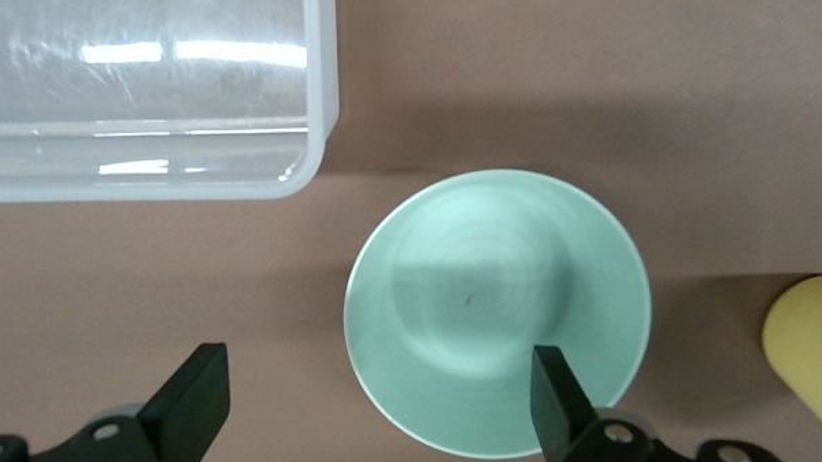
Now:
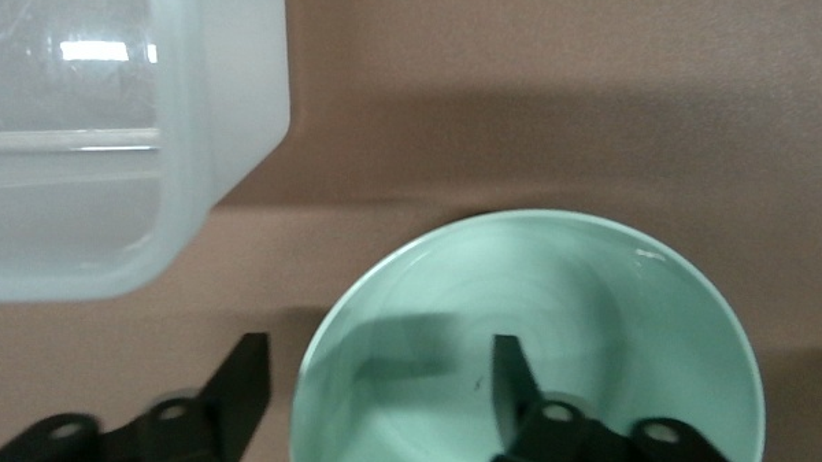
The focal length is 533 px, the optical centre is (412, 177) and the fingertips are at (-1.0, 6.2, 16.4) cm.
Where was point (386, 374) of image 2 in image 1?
[405, 291]
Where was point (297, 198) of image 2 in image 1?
[342, 167]
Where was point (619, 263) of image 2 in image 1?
[565, 213]
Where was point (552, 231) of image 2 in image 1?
[519, 189]
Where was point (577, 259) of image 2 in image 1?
[536, 210]
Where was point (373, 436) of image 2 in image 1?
[396, 336]
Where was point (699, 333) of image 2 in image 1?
[613, 259]
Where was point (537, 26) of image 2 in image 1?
[510, 48]
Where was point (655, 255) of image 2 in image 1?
[586, 205]
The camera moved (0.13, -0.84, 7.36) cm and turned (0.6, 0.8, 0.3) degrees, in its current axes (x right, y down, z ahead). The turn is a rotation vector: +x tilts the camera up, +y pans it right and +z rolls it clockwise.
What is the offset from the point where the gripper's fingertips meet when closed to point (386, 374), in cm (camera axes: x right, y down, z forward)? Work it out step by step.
Match in image 1: (405, 291)
Lens distortion: small
With the camera's turn undone = (405, 291) rotated by (-0.6, -0.8, -0.3) degrees = (398, 297)
Parallax in y = 297 - 374 = -77 px
Pixels from centre = 297 - 177 = 120 px
Depth = (focal length * move down - pixels from centre * move ahead) / parallax = (533 * (-0.84) - 120 * 7.36) / (-77) = (-447.72 - 883.2) / (-77) = -1330.92 / (-77) = 17.3 cm
Right of the camera = (x - centre x) * depth / focal length = (386 - 412) * 17.3 / 533 = -0.8 cm
Down from the camera = (y - centre y) * depth / focal length = (374 - 177) * 17.3 / 533 = 6.4 cm
Offset = (right, down, depth) - fingertips = (-0.8, 6.4, 17.3) - (-1.0, 6.2, 16.4) = (0.2, 0.2, 0.9) cm
Between the fingers? maybe
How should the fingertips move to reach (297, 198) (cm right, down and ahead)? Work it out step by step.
Match in image 1: (342, 167)
Lens distortion: small
With the camera's turn undone = (342, 167) rotated by (-0.6, -0.8, -0.3) degrees = (334, 173)
Parallax in x = 334 - 297 = 37 px
Pixels from centre = 334 - 412 = -78 px
Depth = (focal length * move right - pixels from centre * move ahead) / parallax = (533 * 0.13 - (-78) * 7.36) / 37 = (69.29 - (-574.08)) / 37 = 643.37 / 37 = 17.4 cm
Right of the camera = (x - centre x) * depth / focal length = (297 - 412) * 17.4 / 533 = -3.8 cm
Down from the camera = (y - centre y) * depth / focal length = (198 - 177) * 17.4 / 533 = 0.7 cm
Offset = (right, down, depth) - fingertips = (-3.8, 0.7, 17.4) - (-1.0, 6.2, 16.4) = (-2.8, -5.5, 1.0) cm
Between the fingers? no
